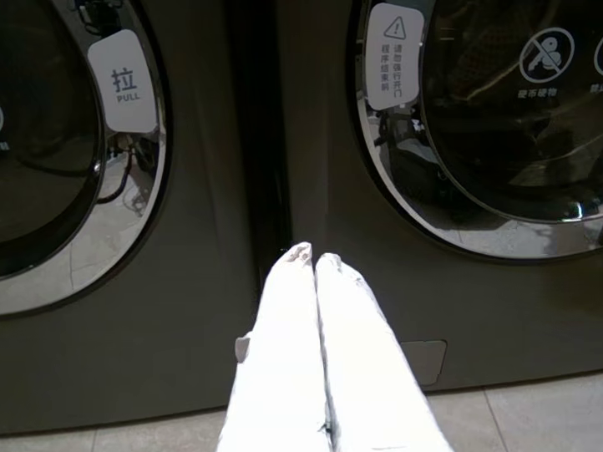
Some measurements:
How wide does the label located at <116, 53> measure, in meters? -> Probably around 0.053 m.
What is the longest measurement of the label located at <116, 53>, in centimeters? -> Around 9.4 cm long.
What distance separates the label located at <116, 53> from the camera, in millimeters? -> 524 mm, roughly.
